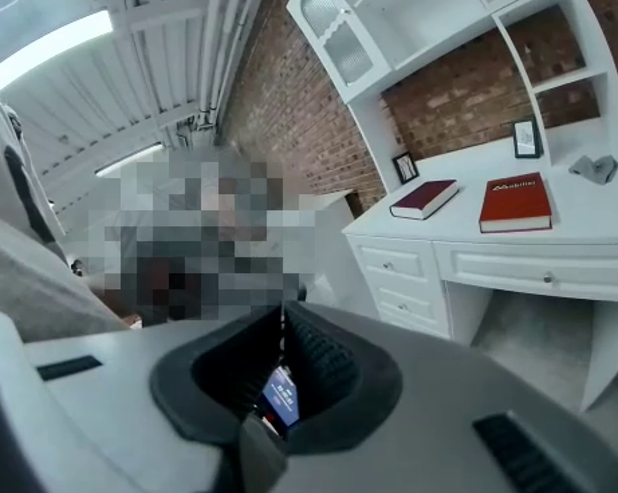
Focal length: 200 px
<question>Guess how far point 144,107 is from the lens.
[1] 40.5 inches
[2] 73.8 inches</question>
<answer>2</answer>
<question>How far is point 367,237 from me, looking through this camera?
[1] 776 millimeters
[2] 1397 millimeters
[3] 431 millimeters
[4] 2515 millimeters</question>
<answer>1</answer>
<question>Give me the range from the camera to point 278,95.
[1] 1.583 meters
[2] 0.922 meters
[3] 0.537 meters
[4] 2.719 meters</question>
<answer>1</answer>
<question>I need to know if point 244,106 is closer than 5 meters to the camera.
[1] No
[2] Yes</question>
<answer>2</answer>
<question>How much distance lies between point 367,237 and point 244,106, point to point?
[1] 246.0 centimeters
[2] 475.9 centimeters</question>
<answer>1</answer>
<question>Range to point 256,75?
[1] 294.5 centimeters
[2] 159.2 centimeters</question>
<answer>2</answer>
